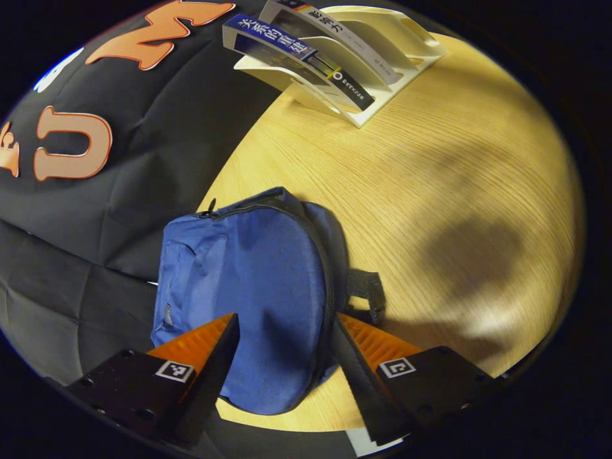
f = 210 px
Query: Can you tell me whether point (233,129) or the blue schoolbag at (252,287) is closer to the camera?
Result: the blue schoolbag at (252,287)
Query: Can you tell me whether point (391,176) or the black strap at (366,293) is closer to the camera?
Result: the black strap at (366,293)
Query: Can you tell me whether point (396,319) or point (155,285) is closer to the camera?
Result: point (396,319)
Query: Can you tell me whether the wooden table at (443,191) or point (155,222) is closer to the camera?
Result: the wooden table at (443,191)
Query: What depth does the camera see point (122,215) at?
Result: roughly 50.0 cm
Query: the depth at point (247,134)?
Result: roughly 57.8 cm
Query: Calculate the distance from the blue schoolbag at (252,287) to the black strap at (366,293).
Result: roughly 10.9 cm
